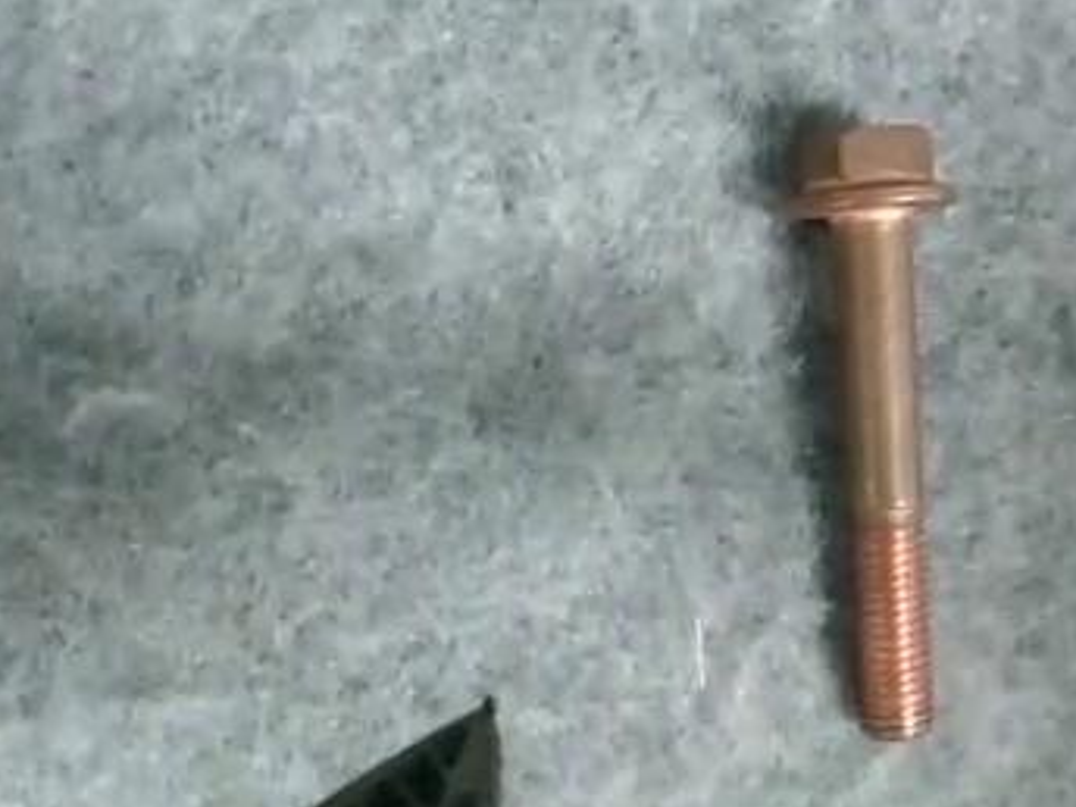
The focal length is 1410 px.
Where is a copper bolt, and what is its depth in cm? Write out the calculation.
Pixel: (877, 423)
Edge pixels: (853, 660), (875, 122)
Span in the image = √((875 - 853)² + (660 - 122)²) = 538 px
Physical span ≈ 6.7 cm
Depth = focal length · physical span / span in the image = 1410 · 6.7 / 538 = 17.6 cm
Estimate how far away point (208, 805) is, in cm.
17.1
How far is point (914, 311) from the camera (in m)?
0.17
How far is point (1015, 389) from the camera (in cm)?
18.3
